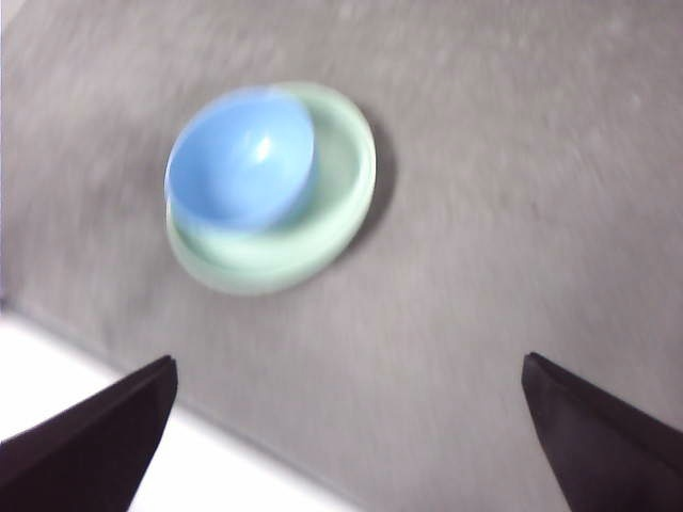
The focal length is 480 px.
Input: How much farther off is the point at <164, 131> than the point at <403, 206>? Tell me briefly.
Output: Close to 4.6 inches.
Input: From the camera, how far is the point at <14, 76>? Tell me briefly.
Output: Looks like 25.0 inches.
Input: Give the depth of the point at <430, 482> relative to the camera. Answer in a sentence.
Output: The camera is 12.7 inches from the point at <430, 482>.
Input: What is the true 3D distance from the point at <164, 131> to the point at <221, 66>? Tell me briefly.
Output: ~3.7 inches
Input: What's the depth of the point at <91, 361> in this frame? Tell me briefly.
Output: Around 17.3 inches.
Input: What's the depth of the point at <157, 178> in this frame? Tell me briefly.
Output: About 19.5 inches from the camera.
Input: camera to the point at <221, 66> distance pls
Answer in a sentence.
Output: I'd say 20.7 inches.
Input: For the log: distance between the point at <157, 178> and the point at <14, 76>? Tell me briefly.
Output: Straight line: 12.8 inches.
